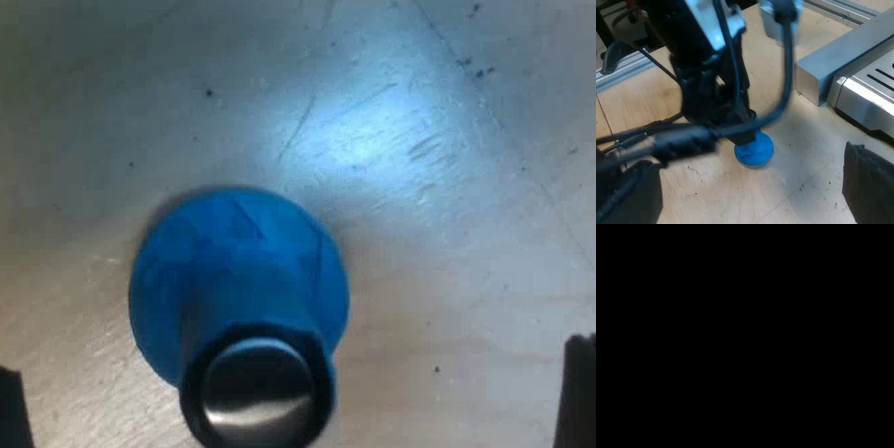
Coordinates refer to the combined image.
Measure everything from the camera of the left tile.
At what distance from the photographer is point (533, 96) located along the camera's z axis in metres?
0.19

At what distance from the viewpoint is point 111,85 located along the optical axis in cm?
18.0

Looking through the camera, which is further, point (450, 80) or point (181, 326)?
point (450, 80)

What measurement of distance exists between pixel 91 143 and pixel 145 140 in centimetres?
1.2

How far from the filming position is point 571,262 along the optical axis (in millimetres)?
201

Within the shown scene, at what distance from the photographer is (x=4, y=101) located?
0.583 ft

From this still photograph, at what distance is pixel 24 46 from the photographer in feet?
0.58

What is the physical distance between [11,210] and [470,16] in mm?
113

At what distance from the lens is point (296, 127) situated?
187mm

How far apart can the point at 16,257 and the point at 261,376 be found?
0.278ft

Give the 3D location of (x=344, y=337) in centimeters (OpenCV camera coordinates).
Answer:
(1.1, 2.7, 19.6)

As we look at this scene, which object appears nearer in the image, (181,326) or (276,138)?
(181,326)

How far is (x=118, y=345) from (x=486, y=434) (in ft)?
0.31

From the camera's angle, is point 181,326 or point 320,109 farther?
point 320,109

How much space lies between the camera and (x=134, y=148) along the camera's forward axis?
183mm

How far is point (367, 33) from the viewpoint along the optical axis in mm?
187

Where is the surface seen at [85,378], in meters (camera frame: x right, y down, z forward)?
(-0.050, 0.036, 0.188)
